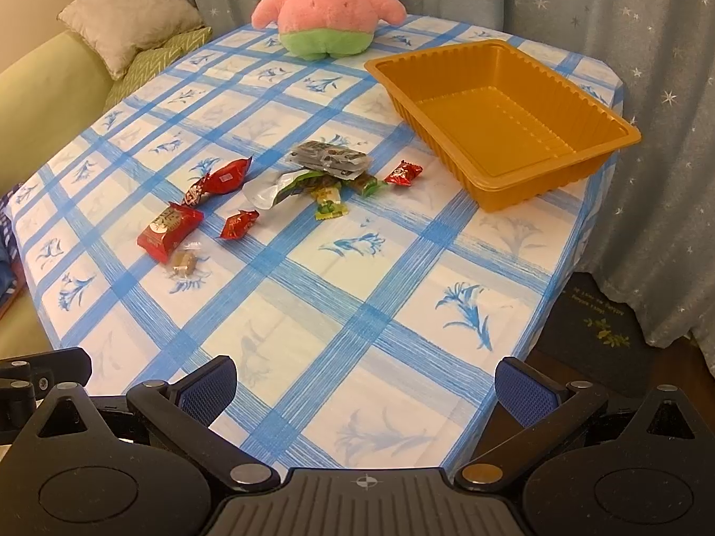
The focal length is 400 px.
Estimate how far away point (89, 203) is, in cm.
45.2
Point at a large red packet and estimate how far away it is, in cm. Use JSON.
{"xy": [168, 230], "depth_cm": 36.1}
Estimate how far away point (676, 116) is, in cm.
59.8
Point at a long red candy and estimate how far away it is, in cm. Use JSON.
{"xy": [223, 178], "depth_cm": 40.7}
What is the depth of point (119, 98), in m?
1.04
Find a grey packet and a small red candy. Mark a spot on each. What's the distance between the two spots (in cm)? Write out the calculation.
Grey packet: pixel (329, 158), depth ≈ 37.7 cm
Small red candy: pixel (239, 223), depth ≈ 36.6 cm
Offset across the image ≈ 10.7 cm
Depth offset = 37.7 − 36.6 = 1.1 cm
Total distance = √(offset across the image² + depth offset²) = √(10.7² + 1.1²) = 10.8 cm
